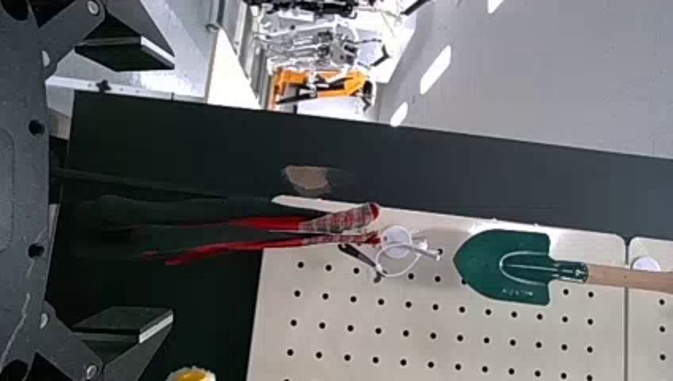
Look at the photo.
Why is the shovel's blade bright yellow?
The shovel's blade is green, not yellow.
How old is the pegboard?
Can't tell from the photo.
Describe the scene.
A pale pegboard with a dark border holds a small shovel and a long, dark and red item hanging from a hook. Dark gripper parts show along the left edge. Behind the board are a grey surface and a bright area with orange and metallic equipment.
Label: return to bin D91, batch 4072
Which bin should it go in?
Bin D91
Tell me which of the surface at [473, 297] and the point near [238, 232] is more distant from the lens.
The surface at [473, 297].
